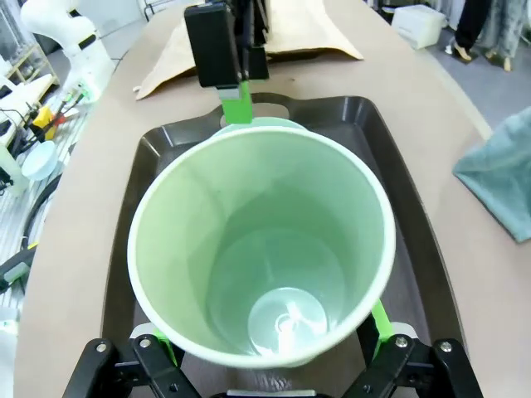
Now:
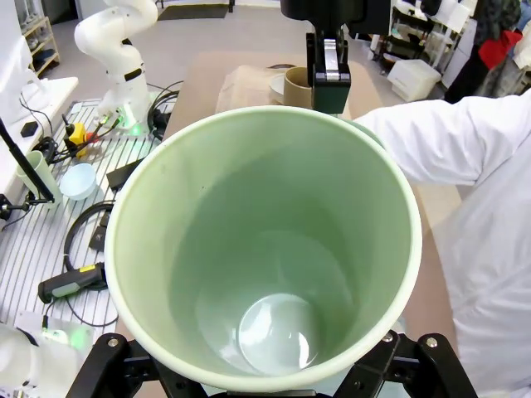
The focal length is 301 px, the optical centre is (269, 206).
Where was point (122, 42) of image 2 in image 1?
[70, 14]
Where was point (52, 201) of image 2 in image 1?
[11, 184]
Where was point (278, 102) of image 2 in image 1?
hidden
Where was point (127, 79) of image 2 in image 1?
[82, 47]
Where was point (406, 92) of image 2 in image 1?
[414, 39]
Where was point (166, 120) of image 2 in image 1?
hidden
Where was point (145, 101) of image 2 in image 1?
[107, 68]
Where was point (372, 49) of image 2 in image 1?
[369, 6]
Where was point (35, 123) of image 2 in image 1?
[7, 122]
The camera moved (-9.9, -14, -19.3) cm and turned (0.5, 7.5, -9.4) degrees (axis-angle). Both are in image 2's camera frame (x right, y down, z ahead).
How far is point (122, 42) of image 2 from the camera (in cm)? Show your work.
In image 1: (70, 14)
Lens distortion: too large to triangulate
Depth ≈ 66.9 cm
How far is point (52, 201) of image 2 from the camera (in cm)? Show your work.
In image 1: (11, 184)
Lens distortion: too large to triangulate
Depth ≈ 63.0 cm
